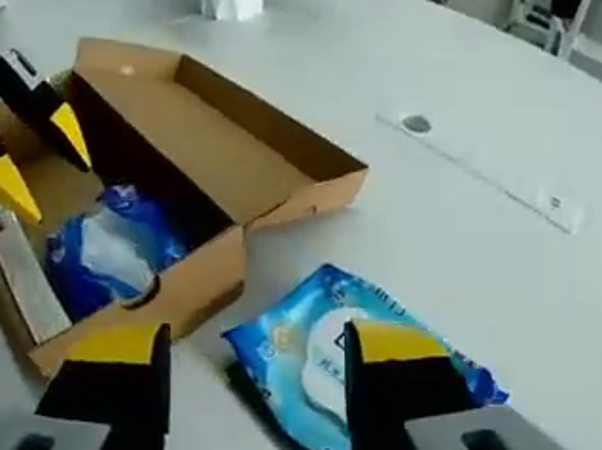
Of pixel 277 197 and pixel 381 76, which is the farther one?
pixel 381 76

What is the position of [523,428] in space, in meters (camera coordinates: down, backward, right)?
(0.040, -0.060, 0.042)

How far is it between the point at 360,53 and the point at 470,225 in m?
0.382

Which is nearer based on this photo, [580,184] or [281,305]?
[281,305]

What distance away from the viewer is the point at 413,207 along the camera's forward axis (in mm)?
402

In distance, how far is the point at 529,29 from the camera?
2346mm

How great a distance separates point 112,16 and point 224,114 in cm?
49.9

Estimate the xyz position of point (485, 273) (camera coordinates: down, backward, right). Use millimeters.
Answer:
(52, -353, 176)

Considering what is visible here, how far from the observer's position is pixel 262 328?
26.0cm

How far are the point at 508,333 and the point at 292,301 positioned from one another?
19.7 cm

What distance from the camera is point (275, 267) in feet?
1.119

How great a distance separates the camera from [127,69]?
16.62 inches

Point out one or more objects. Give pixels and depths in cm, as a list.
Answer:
- open shoe box (216,148): 34.6 cm
- white table (559,329): 31.1 cm

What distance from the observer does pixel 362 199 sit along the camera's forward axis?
0.403m

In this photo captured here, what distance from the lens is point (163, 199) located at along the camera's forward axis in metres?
0.313

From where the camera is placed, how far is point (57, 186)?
0.367m

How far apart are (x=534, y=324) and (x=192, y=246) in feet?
1.012

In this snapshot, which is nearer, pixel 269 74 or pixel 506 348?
pixel 506 348
